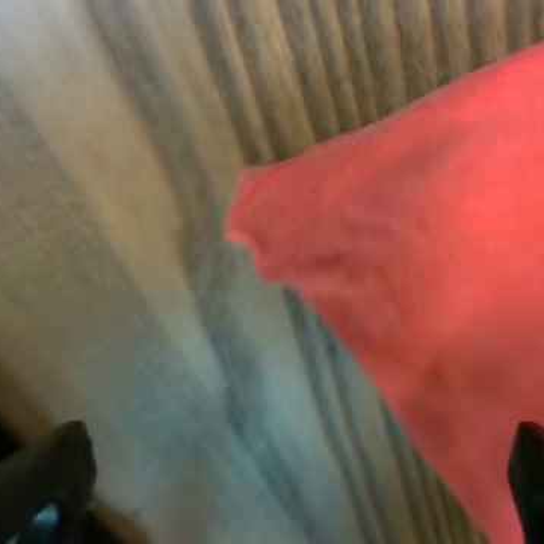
Input: Gripper-to-red fabric at x=526, y=239 alignment offset, please. Give it in centimetres. Round it. Spell it out.
Output: right: six centimetres, then up: two centimetres
Input: How much farther forward along the tool axis is the red fabric at x=526, y=239 than the fingertips (centimetres)? Round it. Spell it out.
Output: five centimetres
